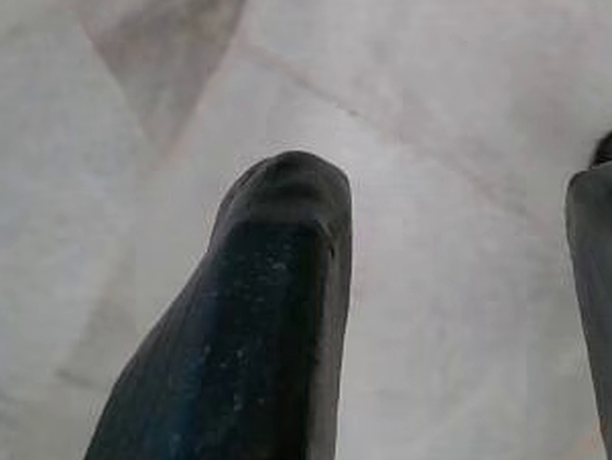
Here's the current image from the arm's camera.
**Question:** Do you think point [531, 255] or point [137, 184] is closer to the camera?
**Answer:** point [531, 255]

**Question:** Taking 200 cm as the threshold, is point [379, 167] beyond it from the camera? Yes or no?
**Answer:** No

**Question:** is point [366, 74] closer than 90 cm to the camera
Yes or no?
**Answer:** Yes

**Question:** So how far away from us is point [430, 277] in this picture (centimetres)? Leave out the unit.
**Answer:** 65.0

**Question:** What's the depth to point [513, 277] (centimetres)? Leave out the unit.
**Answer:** 62.8

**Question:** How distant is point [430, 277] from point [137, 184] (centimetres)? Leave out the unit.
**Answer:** 26.1

